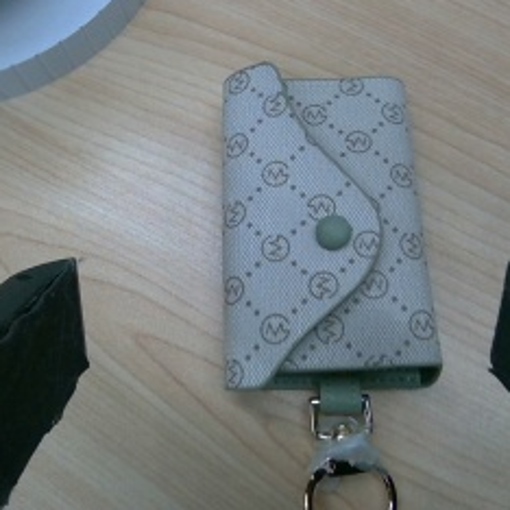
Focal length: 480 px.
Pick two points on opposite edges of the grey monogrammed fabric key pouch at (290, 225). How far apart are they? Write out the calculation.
True size ~ 6.2 cm
Opposite edges: (222, 227), (418, 224)
Apparent size = sqrt((418 - 222)**2 + (227 - 224)**2) = 196 px
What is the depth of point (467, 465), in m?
0.143
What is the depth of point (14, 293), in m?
0.078
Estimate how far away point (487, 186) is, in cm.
17.1
